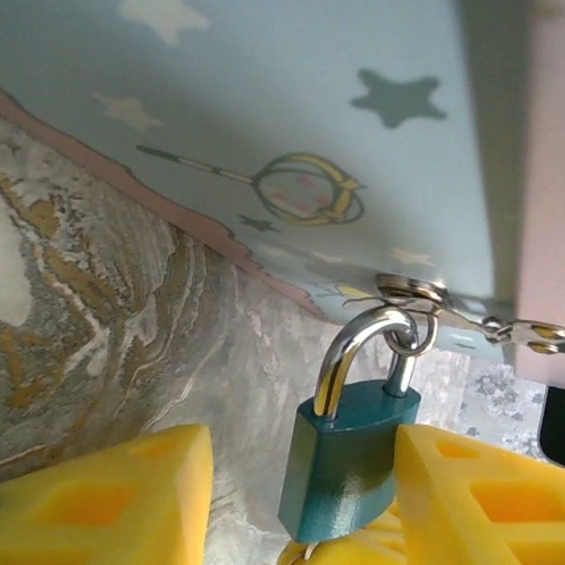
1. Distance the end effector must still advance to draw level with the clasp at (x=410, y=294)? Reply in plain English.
In the gripper's forward direction, the gap from the tips to the clasp at (x=410, y=294) measures 18 mm.
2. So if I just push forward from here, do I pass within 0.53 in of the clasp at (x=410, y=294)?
no
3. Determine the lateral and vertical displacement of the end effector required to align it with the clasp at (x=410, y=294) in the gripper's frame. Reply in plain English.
The alignment correction needed for the clasp at (x=410, y=294) in the gripper's frame is 22 mm right and 22 mm up.
